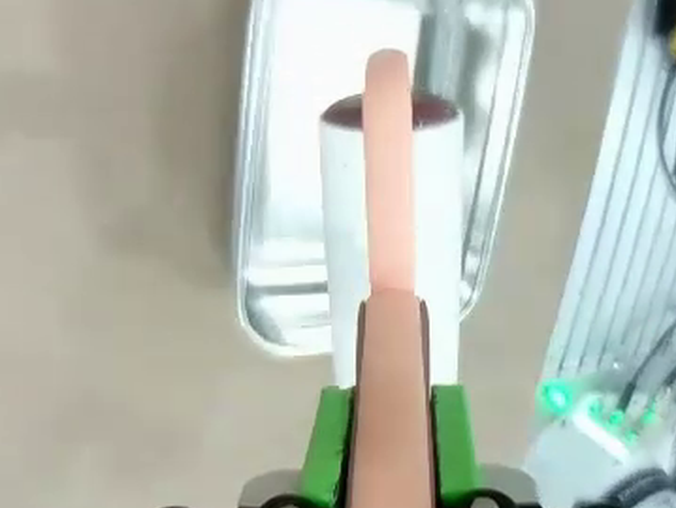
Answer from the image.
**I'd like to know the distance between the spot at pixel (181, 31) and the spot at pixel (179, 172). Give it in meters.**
0.065 meters

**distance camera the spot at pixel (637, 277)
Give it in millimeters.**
689 millimeters

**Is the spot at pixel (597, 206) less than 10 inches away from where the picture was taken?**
no

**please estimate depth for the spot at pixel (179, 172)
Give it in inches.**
12.2 inches

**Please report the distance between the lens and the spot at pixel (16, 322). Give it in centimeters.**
30.8 centimeters

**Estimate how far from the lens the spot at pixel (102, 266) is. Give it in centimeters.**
31.5 centimeters

